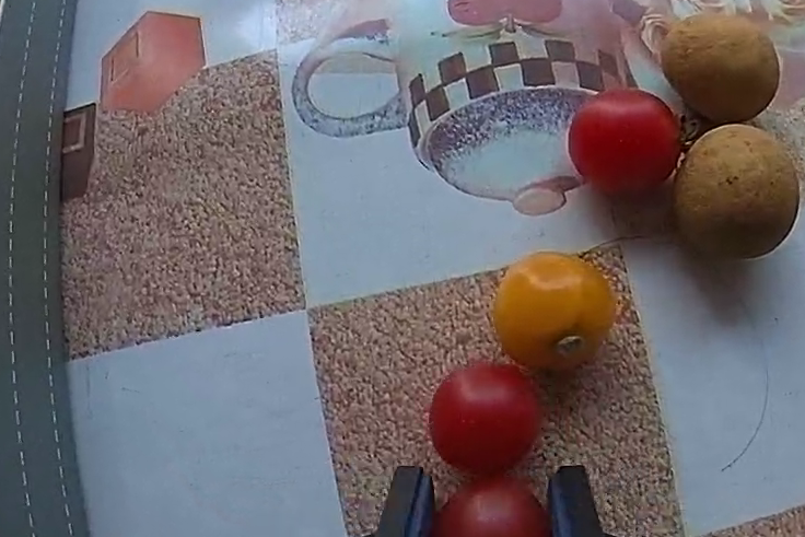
If the image centre were the origin and the x-axis pointed right, would the orange-yellow tomato at (553, 308)'s x value be positive or negative? -> positive
If your gaze crosses the photo side to side and lands on the tan round fruit at (736, 190) later than the red tomato at (493, 530), which edge is it heading toward, left or right? -> right
Is pulling the tan round fruit at (736, 190) to the left in the photo a way to move it away from the orange-yellow tomato at (553, 308)? -> no
If objects were handed over in order from the top of the image to the bottom, which of the red tomato at (493, 530) or the orange-yellow tomato at (553, 308) would be handed over first? -> the orange-yellow tomato
